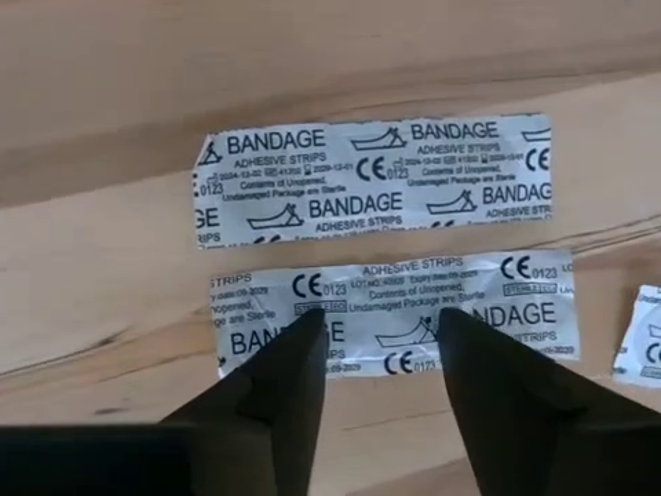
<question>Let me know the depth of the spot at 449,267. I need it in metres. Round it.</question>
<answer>0.11 metres</answer>
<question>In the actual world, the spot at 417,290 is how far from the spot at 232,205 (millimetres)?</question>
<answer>48 millimetres</answer>
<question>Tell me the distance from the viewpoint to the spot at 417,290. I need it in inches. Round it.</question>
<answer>4 inches</answer>
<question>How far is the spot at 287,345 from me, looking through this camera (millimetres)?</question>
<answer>83 millimetres</answer>
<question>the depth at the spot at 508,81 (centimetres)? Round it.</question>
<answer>11 centimetres</answer>
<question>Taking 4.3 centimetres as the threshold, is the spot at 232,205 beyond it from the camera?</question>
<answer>yes</answer>
